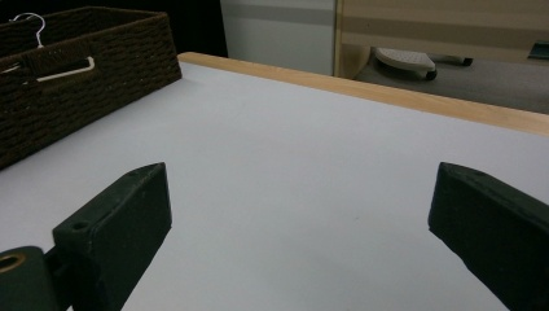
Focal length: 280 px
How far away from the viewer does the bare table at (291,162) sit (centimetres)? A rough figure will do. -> 33 cm
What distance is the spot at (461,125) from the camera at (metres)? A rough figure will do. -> 0.36 m
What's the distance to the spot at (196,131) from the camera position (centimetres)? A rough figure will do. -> 40 cm
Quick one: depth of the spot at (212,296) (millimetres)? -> 218 mm
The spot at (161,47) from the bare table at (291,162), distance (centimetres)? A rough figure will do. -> 34 cm
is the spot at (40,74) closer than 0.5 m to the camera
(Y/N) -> Y
